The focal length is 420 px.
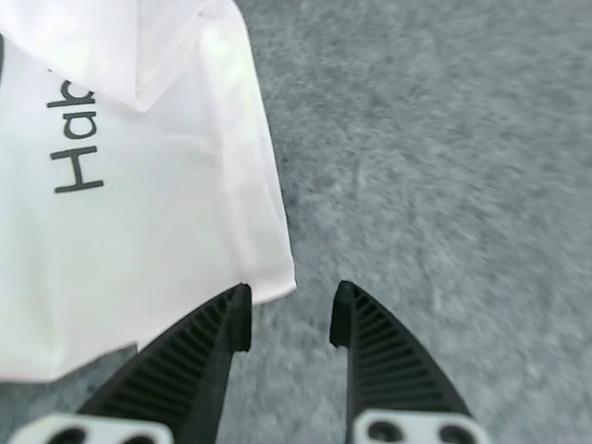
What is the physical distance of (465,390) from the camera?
0.173 meters

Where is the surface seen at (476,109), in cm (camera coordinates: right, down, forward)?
(8.8, -5.1, 19.9)

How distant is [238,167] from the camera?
15.6cm

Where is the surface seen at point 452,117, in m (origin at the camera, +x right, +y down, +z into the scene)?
(0.076, -0.046, 0.196)

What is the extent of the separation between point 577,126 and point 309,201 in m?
0.139

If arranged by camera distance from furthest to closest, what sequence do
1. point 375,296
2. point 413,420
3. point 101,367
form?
point 375,296 > point 101,367 > point 413,420

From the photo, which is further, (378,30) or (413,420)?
(378,30)

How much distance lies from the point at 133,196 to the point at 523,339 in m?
0.169

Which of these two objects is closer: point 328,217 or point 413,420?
point 413,420

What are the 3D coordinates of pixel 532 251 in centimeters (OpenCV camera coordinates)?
(10.8, 1.5, 18.8)

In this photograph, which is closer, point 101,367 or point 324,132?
point 101,367

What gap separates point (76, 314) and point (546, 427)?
7.46 inches

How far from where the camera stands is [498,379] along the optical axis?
17.6cm

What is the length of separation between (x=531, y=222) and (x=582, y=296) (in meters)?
0.039

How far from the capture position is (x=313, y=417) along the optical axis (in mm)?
163

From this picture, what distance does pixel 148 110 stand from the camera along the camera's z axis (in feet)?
0.513

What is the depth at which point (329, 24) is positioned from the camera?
0.197 m

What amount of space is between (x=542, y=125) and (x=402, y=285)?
0.106 m

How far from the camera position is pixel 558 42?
0.697 feet

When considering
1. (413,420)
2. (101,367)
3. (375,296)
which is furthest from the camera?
(375,296)

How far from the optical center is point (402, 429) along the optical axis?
0.243 ft

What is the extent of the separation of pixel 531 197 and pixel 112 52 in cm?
18.7

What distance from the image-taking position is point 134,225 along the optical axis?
14.6 centimetres
